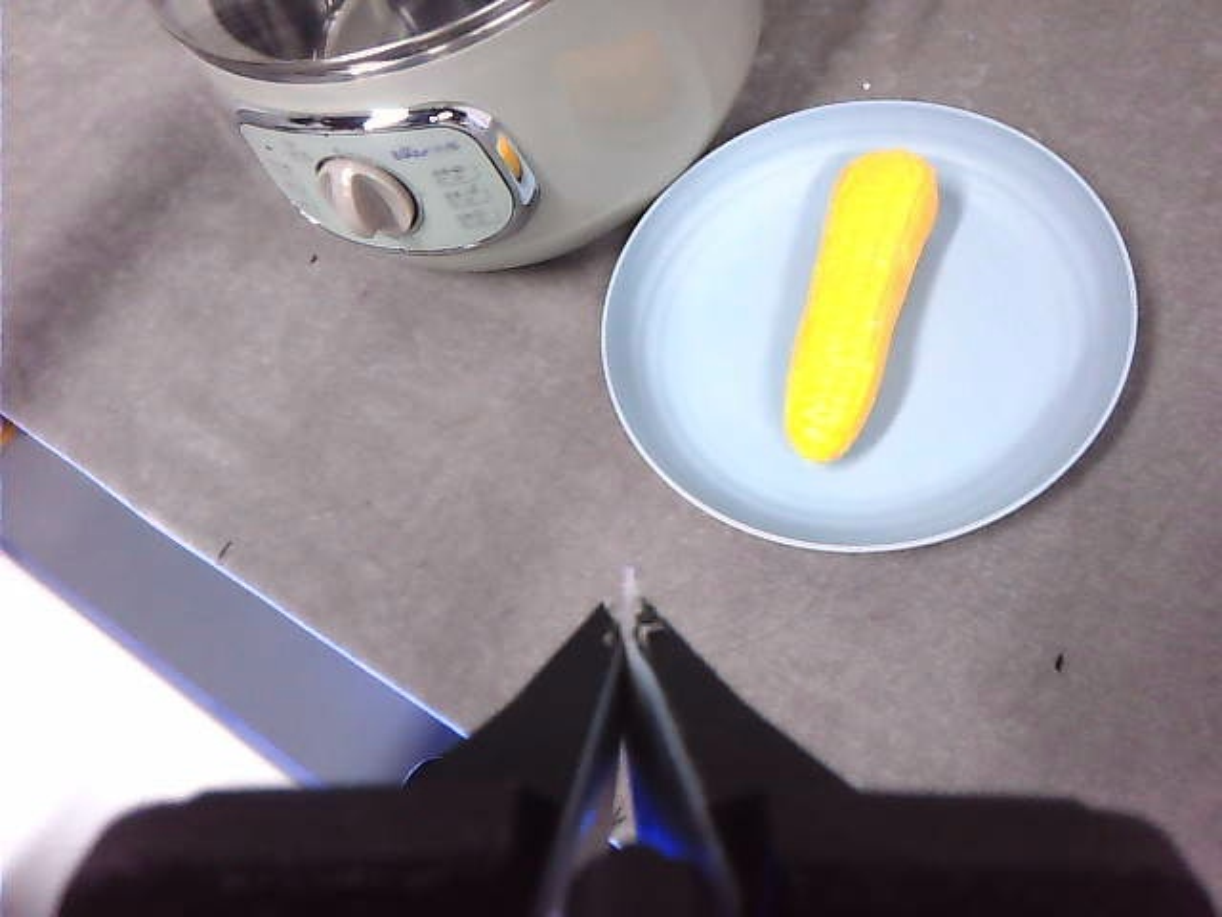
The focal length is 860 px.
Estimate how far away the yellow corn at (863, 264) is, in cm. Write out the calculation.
True size ≈ 13.0 cm
Opposite edges: (801, 453), (902, 149)
Apparent size = √((902 - 801)² + (453 - 149)²) = 320 px
Depth = focal length × true size / apparent size = 860 × 13.0 / 320 = 34.9 cm
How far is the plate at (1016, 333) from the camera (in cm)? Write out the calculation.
True size ≈ 19.8 cm
Opposite edges: (604, 325), (1135, 325)
Apparent size = 1135 - 604 = 531 px
Depth = focal length × true size / apparent size = 860 × 19.8 / 531 = 32.1 cm
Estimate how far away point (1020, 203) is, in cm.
35.1
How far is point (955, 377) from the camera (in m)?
0.335
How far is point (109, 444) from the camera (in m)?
0.433
